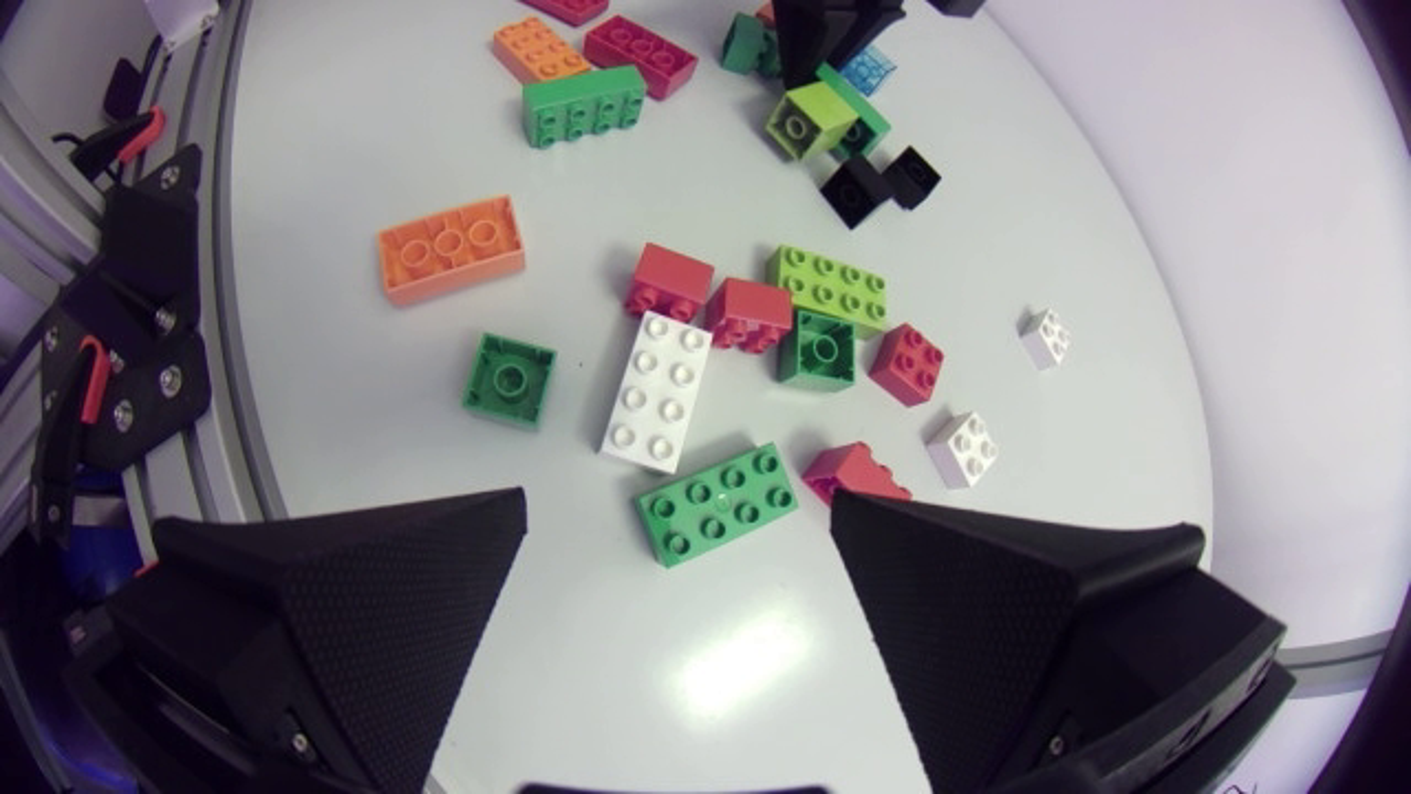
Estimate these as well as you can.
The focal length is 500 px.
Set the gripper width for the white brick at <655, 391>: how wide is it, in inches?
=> I'd put it at 1.2 inches.
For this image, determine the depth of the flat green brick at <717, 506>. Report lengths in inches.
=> Roughly 7.8 inches from the viewpoint.
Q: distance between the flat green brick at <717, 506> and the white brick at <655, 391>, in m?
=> roughly 0.053 metres
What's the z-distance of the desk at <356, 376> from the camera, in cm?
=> I'd say 19.0 centimetres.
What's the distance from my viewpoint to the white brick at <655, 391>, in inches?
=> Somewhere near 8.1 inches.
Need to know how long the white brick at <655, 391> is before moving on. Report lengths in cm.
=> Around 6.2 centimetres long.
